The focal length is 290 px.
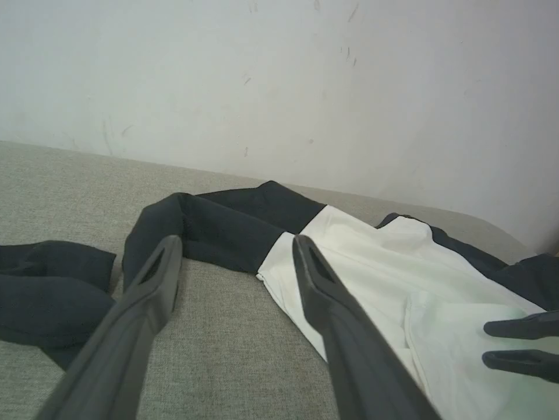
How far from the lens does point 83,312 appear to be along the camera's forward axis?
0.15 metres

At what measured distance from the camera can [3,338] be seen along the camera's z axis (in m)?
0.14

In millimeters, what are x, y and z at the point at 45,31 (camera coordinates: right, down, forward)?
(-354, -272, 378)

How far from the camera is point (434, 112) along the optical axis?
60.5 centimetres

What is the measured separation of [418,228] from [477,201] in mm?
513

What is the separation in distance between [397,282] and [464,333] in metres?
0.06

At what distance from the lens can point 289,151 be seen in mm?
584

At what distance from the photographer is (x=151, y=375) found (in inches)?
6.35

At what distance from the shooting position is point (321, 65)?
505 millimetres

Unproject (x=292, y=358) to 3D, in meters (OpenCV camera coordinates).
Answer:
(0.008, 0.101, 0.200)

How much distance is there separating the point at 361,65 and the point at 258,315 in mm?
481

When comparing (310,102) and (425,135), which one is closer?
(310,102)

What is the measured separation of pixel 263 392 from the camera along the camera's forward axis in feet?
0.58

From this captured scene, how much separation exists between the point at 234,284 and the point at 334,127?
433mm

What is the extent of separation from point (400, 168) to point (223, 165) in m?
0.39

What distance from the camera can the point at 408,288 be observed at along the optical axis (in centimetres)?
28.6

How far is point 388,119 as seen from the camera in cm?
59.1

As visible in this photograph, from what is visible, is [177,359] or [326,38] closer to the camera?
[177,359]

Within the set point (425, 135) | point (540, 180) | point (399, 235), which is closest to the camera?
point (399, 235)

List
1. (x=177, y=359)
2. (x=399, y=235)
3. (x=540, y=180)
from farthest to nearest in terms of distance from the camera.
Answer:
1. (x=540, y=180)
2. (x=399, y=235)
3. (x=177, y=359)

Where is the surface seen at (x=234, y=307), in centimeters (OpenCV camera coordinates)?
(-3.4, 7.4, 21.6)

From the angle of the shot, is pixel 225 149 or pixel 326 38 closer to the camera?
pixel 326 38

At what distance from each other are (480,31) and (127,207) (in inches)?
26.01
